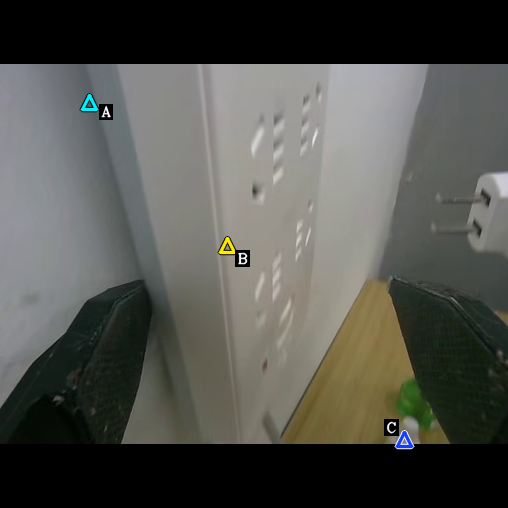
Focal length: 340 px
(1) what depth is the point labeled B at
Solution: 8 centimeters
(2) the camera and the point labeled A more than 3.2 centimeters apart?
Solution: yes
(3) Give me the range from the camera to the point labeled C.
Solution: 29 centimeters
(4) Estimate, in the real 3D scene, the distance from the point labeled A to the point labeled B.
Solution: 4 centimeters
